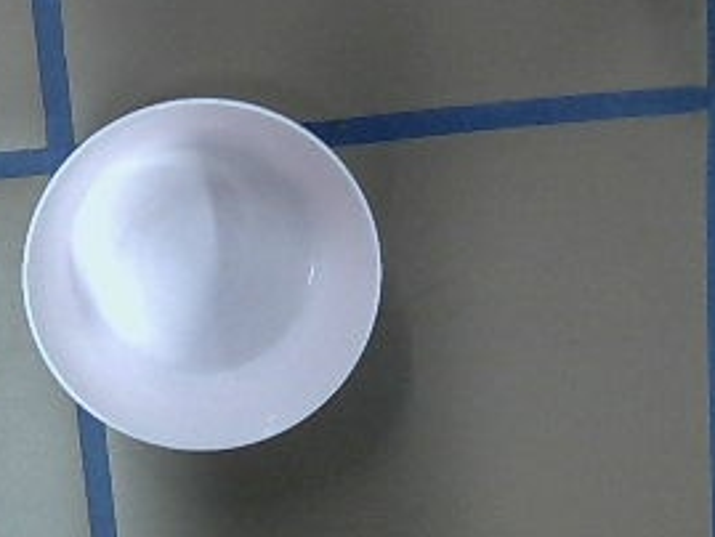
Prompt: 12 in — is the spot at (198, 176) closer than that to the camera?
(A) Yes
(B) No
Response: B

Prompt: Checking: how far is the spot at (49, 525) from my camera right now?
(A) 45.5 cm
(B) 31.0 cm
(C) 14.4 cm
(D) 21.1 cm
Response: A

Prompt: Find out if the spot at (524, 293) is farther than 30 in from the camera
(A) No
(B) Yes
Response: A

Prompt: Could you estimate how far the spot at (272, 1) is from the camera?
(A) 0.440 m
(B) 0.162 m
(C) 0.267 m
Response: A

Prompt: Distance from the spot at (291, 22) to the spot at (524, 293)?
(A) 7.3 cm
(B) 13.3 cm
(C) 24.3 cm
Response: B

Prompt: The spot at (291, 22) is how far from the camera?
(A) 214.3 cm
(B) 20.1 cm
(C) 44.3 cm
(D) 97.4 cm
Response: C

